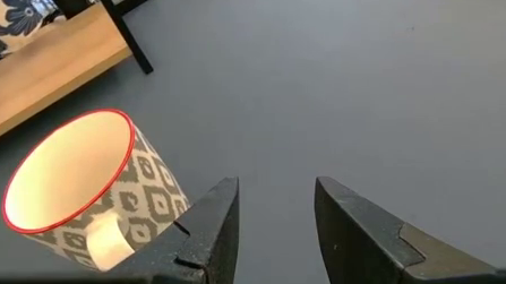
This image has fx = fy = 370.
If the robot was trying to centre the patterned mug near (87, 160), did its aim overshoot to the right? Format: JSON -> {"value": "yes"}
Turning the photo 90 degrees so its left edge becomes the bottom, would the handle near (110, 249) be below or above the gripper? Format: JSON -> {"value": "below"}
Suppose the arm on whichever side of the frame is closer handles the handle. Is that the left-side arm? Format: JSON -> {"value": "yes"}
